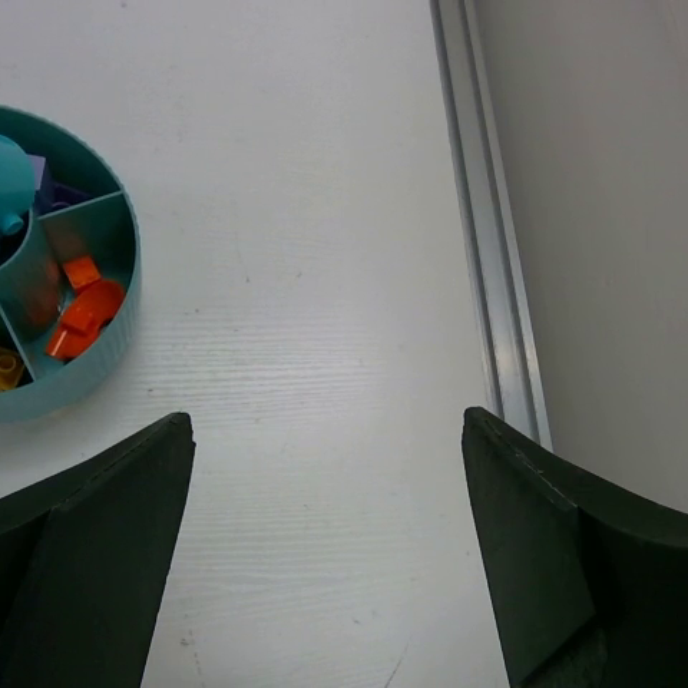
The teal bowl at [7, 304] is positioned to the gripper's left.
The axial distance from the jaws to the teal bowl at [7, 304] is 0.097 metres.
